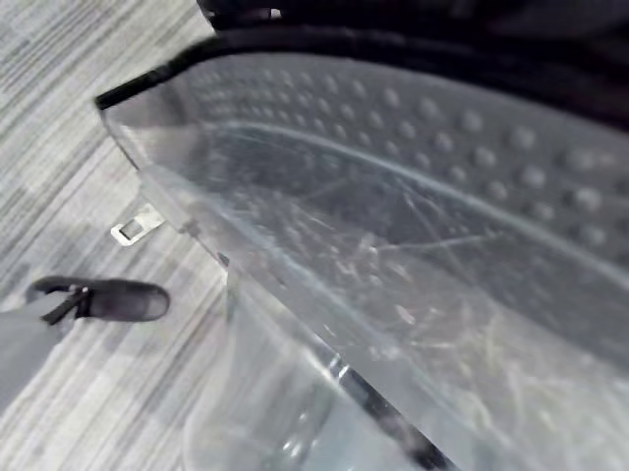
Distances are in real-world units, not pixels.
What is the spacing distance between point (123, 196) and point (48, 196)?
0.114 m

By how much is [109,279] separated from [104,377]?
0.175m

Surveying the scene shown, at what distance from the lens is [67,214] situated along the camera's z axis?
0.521m

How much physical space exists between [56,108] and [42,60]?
92mm

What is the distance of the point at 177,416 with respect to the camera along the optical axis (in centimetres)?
55.6

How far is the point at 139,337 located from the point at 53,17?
60.9cm

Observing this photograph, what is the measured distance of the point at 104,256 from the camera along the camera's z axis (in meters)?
0.537

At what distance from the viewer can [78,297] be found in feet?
1.557

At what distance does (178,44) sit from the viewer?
1.887 ft

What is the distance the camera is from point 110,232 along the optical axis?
0.541 meters

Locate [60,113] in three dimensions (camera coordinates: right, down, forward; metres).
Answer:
(-0.473, -0.229, 0.525)

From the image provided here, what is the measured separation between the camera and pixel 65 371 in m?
0.509

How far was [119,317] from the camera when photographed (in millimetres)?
528

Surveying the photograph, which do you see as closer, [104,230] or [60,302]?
[60,302]

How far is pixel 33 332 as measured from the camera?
13.62 inches

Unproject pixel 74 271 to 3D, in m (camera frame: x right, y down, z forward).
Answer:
(-0.443, 0.052, 0.520)

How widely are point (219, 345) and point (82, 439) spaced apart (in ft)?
0.887

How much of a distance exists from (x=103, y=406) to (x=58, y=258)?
0.900ft

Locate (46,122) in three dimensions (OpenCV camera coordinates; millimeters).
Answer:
(-492, -211, 518)

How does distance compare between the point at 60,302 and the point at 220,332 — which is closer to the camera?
the point at 60,302
